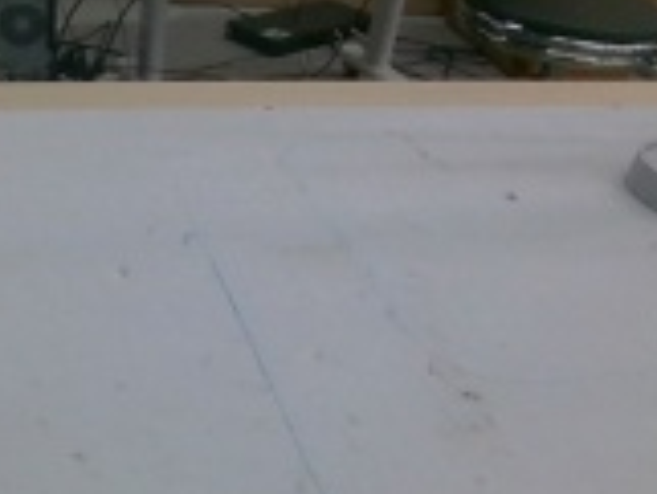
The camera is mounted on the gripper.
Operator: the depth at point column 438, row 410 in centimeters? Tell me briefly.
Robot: It's roughly 27.2 centimeters from the lens.
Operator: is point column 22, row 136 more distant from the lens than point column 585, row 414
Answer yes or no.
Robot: yes
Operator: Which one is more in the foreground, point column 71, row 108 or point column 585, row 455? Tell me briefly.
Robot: Point column 585, row 455 is closer.
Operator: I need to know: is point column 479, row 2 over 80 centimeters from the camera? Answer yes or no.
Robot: yes
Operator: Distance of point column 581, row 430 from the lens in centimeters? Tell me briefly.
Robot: 27.8 centimeters or so.
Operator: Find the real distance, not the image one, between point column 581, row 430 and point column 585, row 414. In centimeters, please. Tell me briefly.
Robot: The distance is about 0.8 centimeters.
